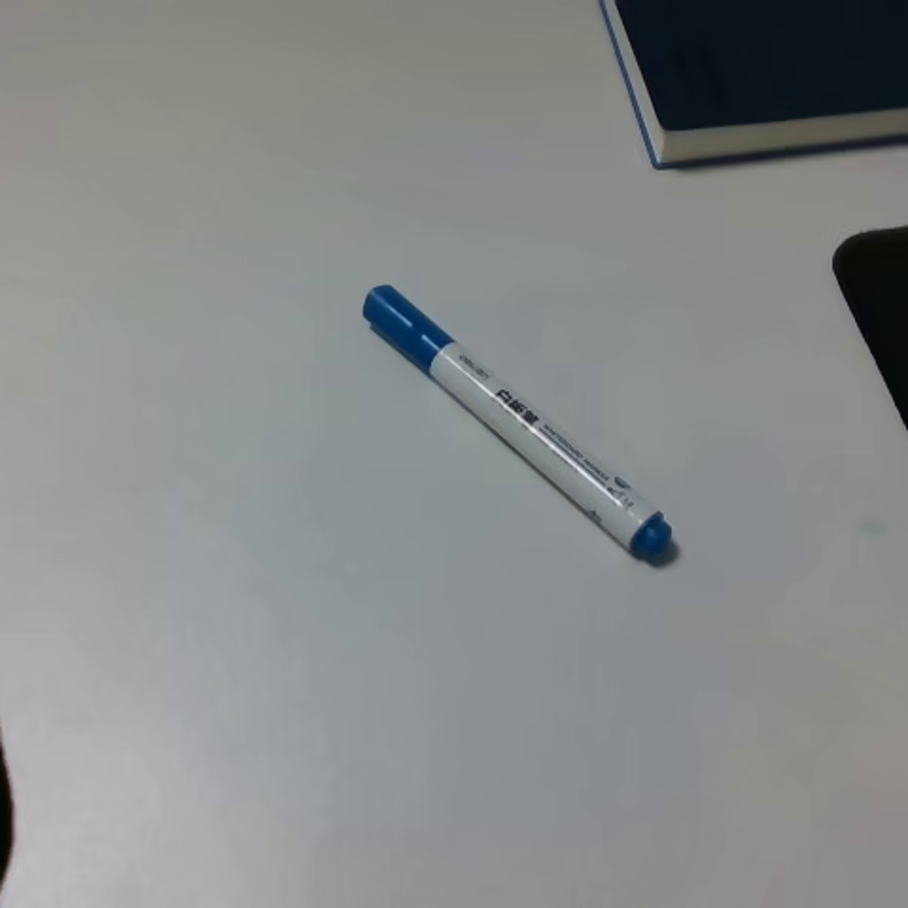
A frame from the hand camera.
Please state the horizontal and vertical adjustment that aligns the gripper's axis with the notebook near x=731, y=76. Tell me briefly.
Answer: Shift it 12.2 centimeters to the right and 3.5 centimeters up.
By how much, and which way, is the pen off to the side of the gripper? Tell me briefly.
Answer: Close to 3.5 centimeters to the right.
Robot self-check: advance 80 centimeters in gripper direction; still short of the notebook near x=731, y=76? (yes/no)
Answer: No.
